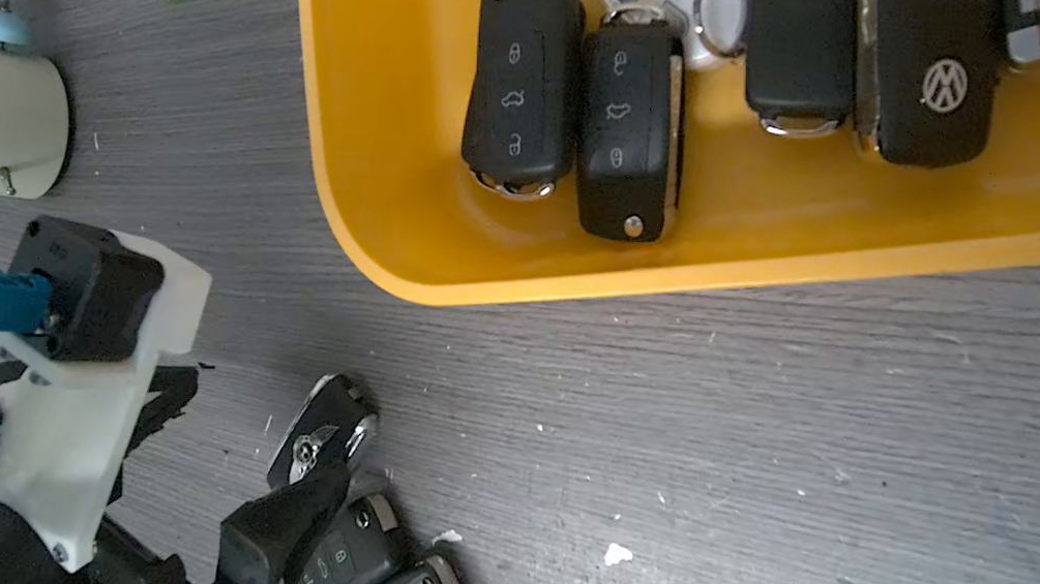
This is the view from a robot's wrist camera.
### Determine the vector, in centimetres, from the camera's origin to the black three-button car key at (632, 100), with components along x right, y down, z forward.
(4.0, -4.8, 21.6)

